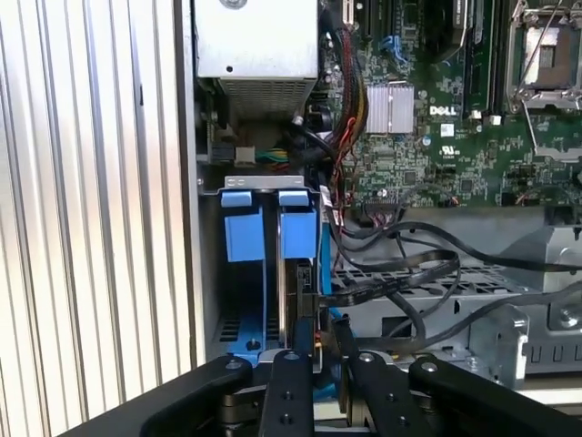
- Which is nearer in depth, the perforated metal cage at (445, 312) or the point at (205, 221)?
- The point at (205, 221) is the nearer one.
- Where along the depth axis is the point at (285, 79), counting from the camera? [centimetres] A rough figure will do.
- The point at (285, 79) sits about 19 cm away.
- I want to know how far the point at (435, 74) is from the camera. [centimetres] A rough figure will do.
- Roughly 34 cm.
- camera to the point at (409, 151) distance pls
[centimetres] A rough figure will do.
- About 34 cm from the camera.
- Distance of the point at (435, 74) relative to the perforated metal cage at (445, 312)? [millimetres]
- About 218 mm apart.
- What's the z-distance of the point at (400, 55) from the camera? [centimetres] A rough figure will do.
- Roughly 33 cm from the viewpoint.
